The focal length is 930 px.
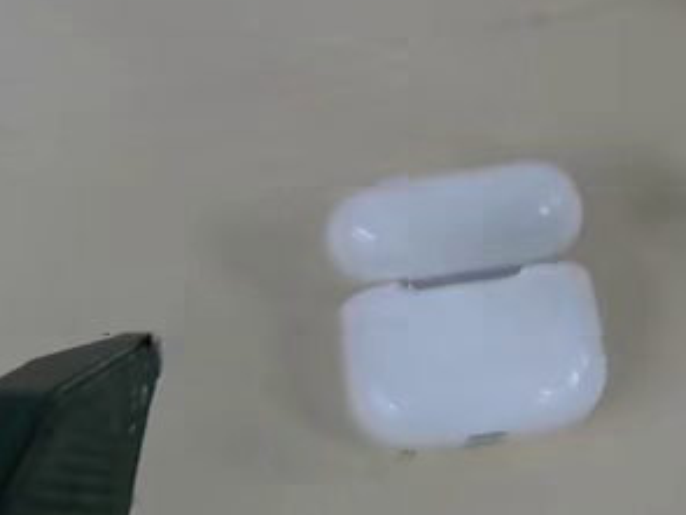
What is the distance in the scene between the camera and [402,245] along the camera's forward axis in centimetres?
18.1

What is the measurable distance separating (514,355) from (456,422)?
1.6 centimetres

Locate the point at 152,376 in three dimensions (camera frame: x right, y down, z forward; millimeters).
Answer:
(-21, 13, 102)

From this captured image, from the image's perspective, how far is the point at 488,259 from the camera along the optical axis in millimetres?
180

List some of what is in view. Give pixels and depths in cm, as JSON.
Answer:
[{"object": "white case", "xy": [467, 306], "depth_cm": 17.2}]

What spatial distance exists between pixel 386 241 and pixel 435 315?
0.063 ft

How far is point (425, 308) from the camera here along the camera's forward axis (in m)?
0.173

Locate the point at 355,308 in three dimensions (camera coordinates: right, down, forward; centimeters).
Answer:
(0.2, 1.0, 17.7)

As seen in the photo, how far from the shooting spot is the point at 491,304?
171mm

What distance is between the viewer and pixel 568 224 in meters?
0.182

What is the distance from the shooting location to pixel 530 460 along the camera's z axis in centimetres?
16.9

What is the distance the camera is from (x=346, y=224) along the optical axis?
184 mm

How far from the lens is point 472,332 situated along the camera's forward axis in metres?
0.169

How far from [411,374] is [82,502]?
9.7 centimetres
